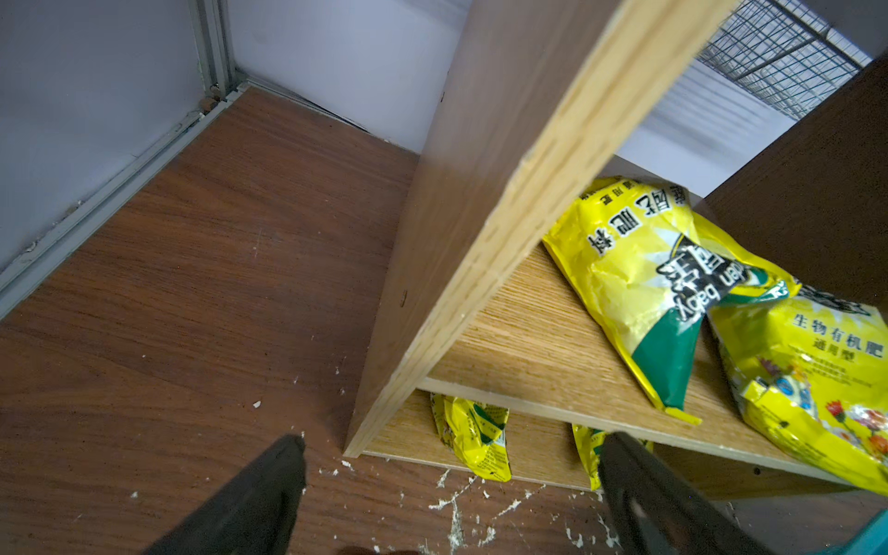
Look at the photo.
In this image, is the yellow flowered fertilizer bag at 649,264 less than 300 mm from the tips of the fingers? Answer yes or no.
Yes.
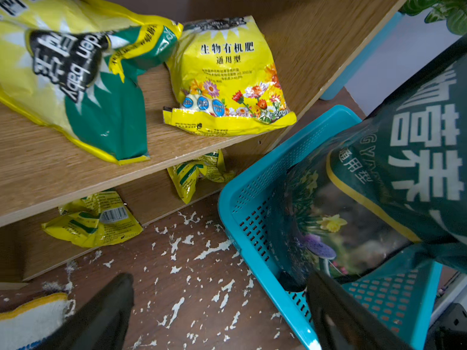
In this image, is the yellow flowered fertilizer bag at 227,91 less than 200 mm from the tips of the fingers? Answer yes or no.
Yes.
